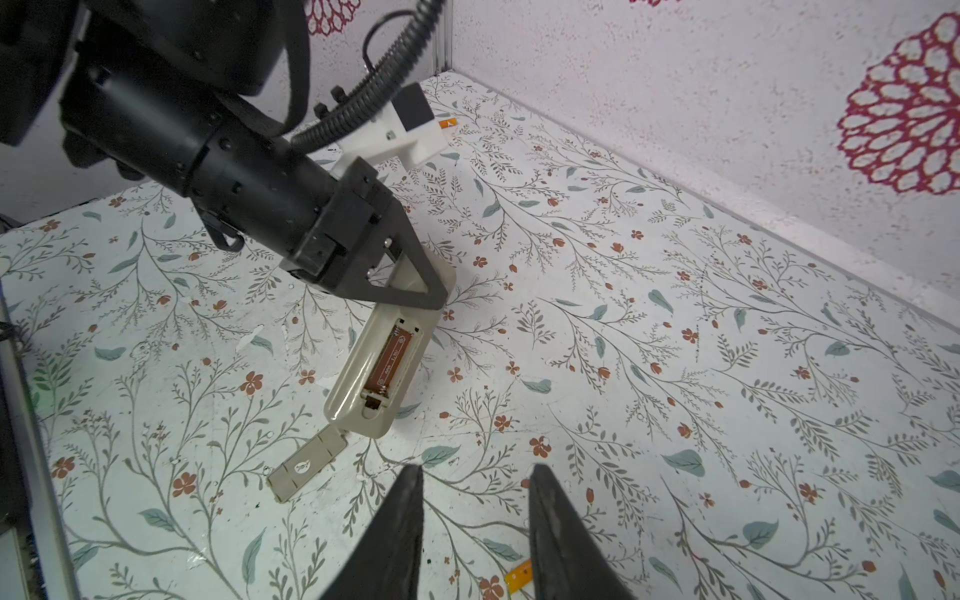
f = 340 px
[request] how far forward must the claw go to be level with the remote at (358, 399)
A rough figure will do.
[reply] 0.11 m
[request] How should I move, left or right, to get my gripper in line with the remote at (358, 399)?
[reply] left
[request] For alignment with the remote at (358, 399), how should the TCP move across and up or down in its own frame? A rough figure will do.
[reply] 0.08 m left, 0.07 m down
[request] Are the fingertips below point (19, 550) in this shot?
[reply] no
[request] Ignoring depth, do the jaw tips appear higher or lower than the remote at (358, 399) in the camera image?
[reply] lower
